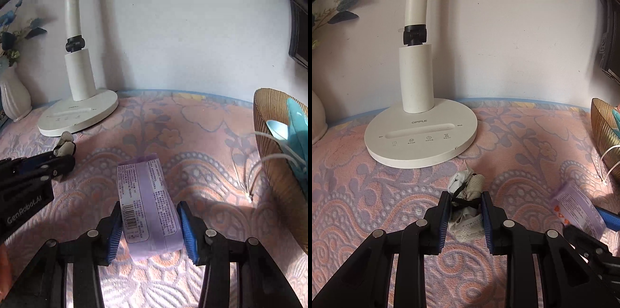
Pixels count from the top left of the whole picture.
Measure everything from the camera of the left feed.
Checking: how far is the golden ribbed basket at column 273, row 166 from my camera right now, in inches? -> 3.2 in
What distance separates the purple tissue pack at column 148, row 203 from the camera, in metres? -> 0.099 m
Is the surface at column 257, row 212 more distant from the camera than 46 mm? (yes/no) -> yes
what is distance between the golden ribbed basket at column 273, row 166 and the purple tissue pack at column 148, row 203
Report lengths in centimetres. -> 10.0 cm
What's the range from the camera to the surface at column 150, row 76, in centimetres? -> 28.7 cm
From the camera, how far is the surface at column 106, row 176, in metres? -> 0.146 m
